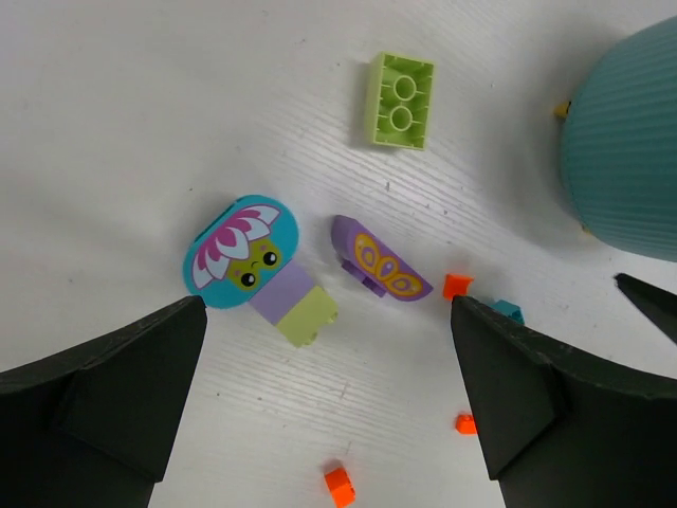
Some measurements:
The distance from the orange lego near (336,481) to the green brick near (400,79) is 9.8 in.
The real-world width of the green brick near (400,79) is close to 1.4 in.
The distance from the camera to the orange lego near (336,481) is 10.6 in.
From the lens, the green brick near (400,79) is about 8.9 in away.
